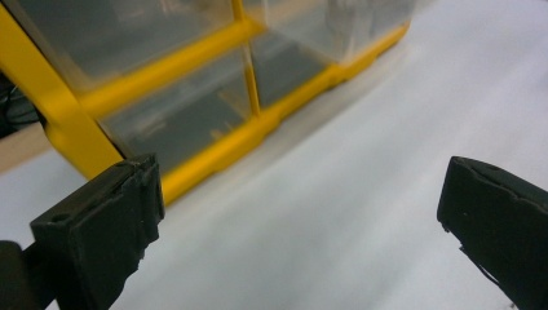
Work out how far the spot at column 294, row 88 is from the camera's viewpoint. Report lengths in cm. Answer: about 28.8 cm
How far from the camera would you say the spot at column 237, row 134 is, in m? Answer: about 0.259 m
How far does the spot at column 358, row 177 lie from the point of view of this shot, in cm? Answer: about 25.0 cm
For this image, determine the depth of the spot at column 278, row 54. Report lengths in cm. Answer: about 24.8 cm
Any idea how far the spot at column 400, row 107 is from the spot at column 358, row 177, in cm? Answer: about 10.7 cm
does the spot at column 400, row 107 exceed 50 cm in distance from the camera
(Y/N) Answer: N
